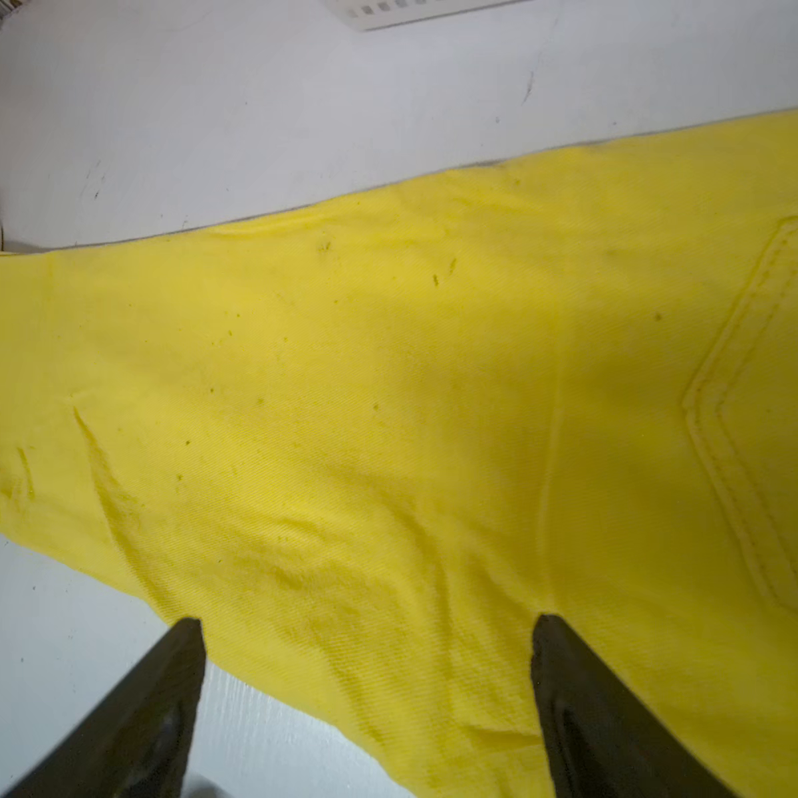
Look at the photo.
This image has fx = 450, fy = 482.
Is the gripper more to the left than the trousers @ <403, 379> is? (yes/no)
Yes

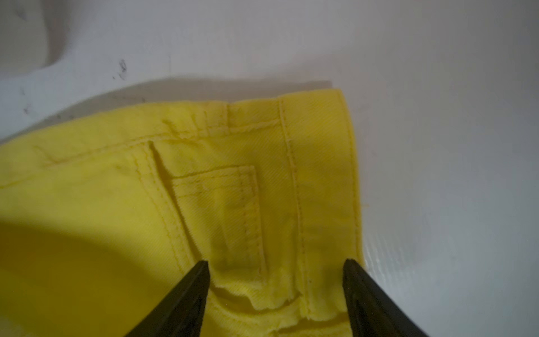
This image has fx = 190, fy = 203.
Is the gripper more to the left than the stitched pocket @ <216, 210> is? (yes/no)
No

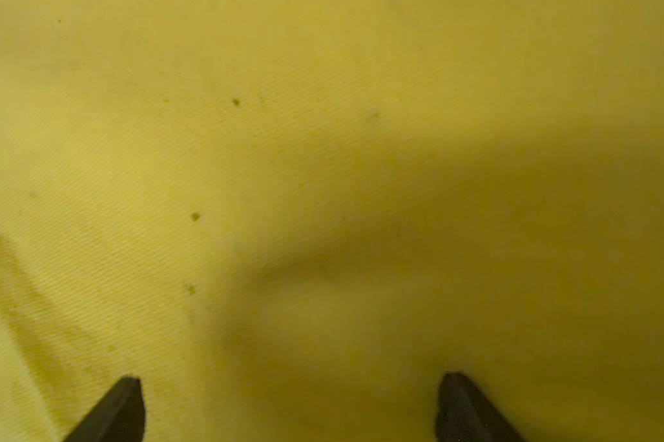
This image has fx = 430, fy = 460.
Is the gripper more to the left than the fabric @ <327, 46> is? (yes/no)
Yes

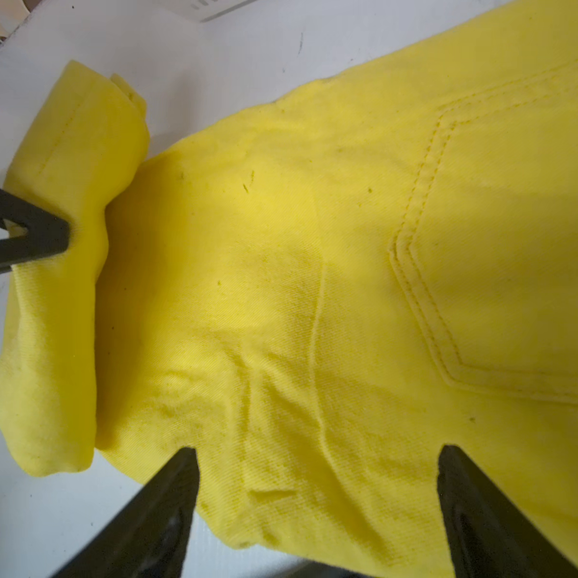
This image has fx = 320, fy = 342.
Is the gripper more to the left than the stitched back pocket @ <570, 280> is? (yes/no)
Yes

